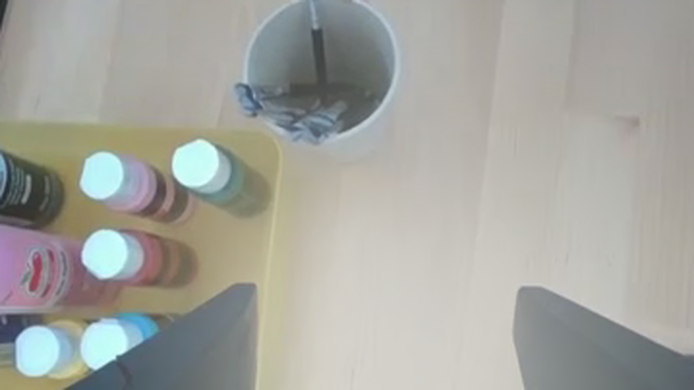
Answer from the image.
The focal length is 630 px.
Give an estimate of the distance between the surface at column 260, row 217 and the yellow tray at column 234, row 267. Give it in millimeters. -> 39
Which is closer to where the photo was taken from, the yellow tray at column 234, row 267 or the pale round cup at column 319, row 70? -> pale round cup
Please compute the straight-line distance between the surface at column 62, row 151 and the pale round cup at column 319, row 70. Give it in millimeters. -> 209
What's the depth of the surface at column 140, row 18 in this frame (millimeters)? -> 472
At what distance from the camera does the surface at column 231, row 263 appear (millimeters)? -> 428
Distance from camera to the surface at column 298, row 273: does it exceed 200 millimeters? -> yes
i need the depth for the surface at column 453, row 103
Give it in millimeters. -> 431
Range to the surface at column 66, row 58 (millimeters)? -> 473
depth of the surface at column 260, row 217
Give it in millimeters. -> 432
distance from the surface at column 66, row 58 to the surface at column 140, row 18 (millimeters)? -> 65
